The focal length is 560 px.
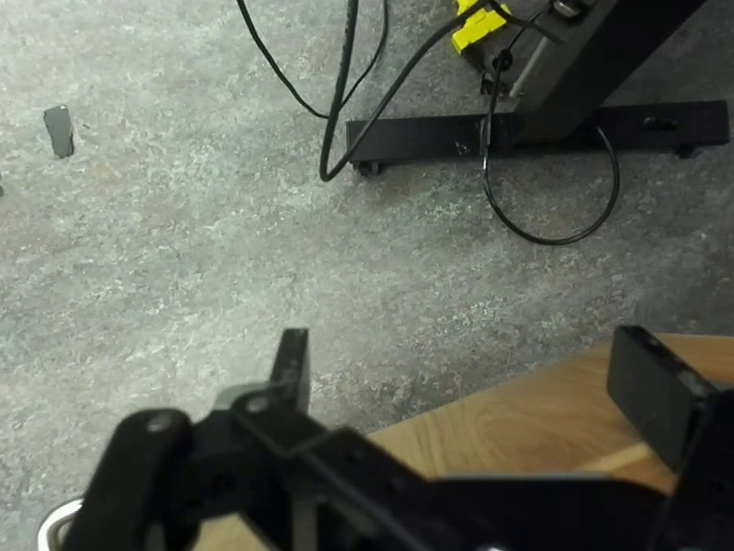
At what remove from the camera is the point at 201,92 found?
1.034 metres

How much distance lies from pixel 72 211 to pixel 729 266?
115.6 centimetres

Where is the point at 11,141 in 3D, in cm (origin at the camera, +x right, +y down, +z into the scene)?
(-67.3, -25.2, 104.0)

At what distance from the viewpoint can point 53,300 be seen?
3.310ft

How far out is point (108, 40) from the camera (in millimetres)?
1053

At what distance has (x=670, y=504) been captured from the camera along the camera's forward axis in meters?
0.081

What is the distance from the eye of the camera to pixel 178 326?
3.261 feet

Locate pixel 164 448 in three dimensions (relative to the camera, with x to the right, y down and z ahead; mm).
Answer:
(-36, 31, 100)

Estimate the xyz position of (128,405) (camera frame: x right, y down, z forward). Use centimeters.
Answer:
(-42.5, 23.1, 98.5)

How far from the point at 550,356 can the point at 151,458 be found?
932 mm

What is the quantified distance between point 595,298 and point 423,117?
419mm

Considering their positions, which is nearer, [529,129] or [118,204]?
[529,129]

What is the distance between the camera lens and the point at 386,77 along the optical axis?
1.016m

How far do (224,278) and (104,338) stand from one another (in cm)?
24.4

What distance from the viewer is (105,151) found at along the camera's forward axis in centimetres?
103.0

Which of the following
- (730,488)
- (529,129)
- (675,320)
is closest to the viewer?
(730,488)

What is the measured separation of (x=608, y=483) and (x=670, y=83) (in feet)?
3.536

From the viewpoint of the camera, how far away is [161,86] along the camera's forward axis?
1038 mm

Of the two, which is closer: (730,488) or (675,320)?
(730,488)

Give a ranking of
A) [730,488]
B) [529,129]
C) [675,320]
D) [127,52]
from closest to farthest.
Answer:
[730,488] < [529,129] < [675,320] < [127,52]

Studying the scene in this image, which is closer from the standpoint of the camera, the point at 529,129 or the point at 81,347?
the point at 529,129

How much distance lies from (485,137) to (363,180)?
220 mm

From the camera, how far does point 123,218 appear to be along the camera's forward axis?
3.335ft
